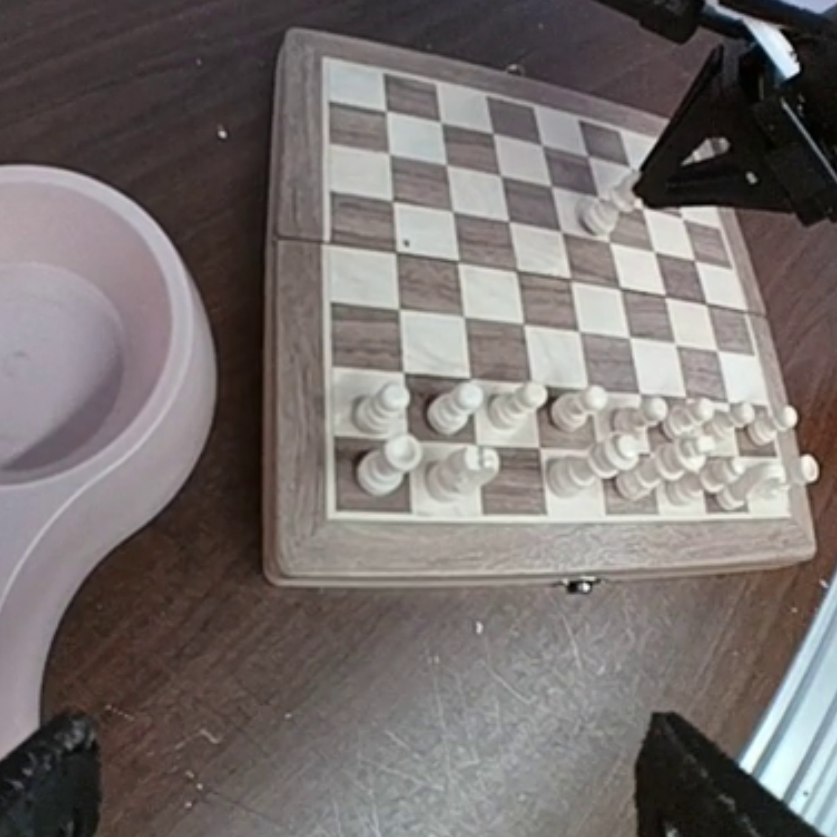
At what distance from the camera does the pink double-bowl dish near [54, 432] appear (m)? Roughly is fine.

0.27m.

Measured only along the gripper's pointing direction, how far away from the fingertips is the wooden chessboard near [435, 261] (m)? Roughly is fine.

0.27m.

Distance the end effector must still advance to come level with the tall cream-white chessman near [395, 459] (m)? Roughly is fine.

0.19m.

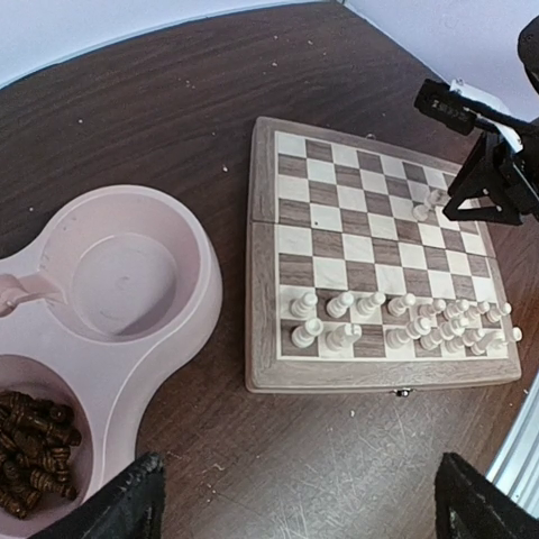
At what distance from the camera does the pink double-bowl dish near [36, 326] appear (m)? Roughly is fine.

0.21m.

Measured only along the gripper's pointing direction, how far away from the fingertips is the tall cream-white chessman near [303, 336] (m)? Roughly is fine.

0.18m.

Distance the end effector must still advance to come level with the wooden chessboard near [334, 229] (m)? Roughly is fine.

0.27m.

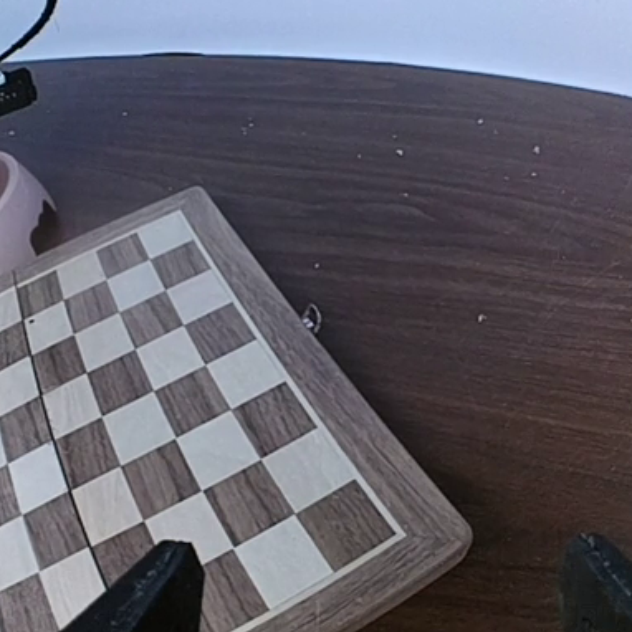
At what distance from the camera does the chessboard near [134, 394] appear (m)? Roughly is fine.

0.26m.

